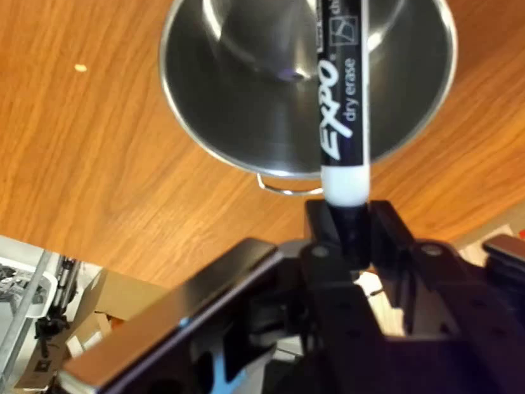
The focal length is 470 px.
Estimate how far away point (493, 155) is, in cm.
26.8
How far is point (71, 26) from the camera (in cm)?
22.1
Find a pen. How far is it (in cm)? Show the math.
Pixel: (343, 77)
Endpoints: (320, 111), (368, 110)
Size in the image = √((368 − 320)² + (111 − 110)²) = 48 px
Physical size ≈ 1.5 cm
Depth = focal length × physical size / size in the image = 470 × 1.5 / 48 = 14.7 cm
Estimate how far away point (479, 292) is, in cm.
10.0
